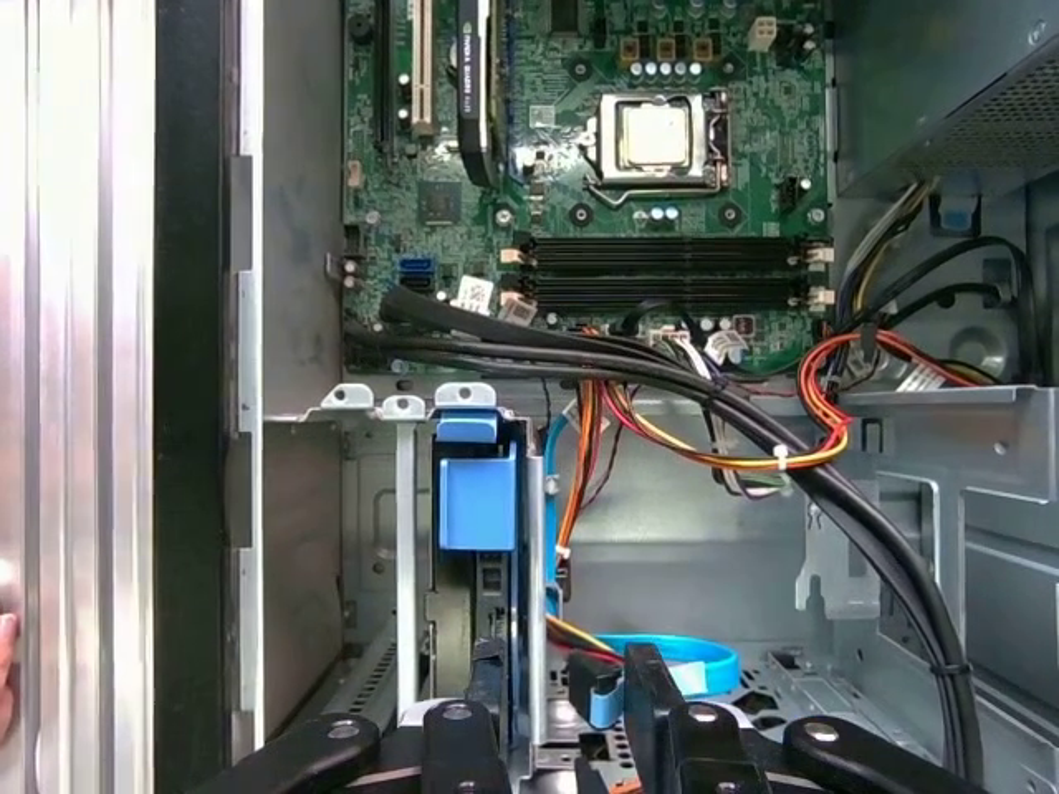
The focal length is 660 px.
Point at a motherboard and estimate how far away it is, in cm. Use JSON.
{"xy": [568, 164], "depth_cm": 33.1}
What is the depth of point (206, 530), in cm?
17.2
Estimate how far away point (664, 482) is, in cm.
34.5
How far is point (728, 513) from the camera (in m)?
0.344
